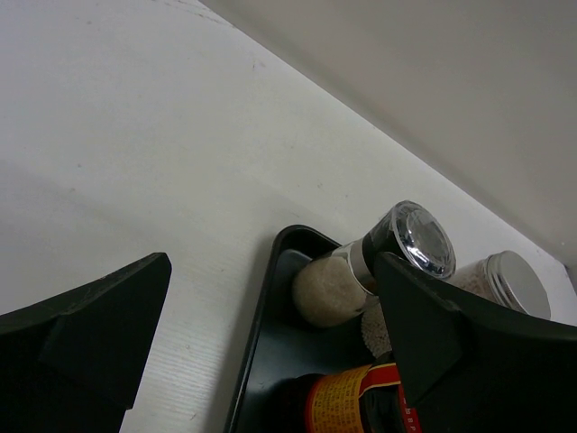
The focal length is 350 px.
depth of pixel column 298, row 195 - 39.9cm.
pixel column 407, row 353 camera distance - 11.2cm.
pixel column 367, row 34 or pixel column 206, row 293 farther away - Pixel column 367, row 34.
